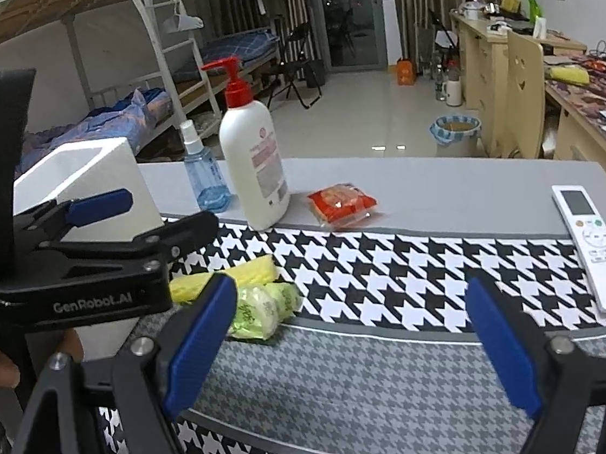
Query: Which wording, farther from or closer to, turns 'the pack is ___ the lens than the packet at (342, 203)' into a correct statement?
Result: Closer to.
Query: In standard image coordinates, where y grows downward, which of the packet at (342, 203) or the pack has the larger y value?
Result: The pack.
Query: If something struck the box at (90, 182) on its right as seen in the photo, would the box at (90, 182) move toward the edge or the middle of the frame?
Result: The edge.
